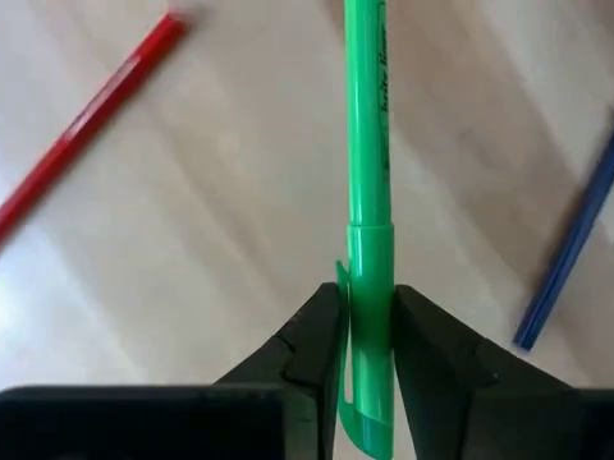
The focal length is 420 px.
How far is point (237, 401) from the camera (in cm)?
3.5
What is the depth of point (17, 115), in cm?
15.3
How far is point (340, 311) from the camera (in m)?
0.088
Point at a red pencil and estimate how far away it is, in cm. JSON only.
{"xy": [129, 77], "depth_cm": 14.6}
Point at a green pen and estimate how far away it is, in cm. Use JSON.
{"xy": [367, 283], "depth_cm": 9.7}
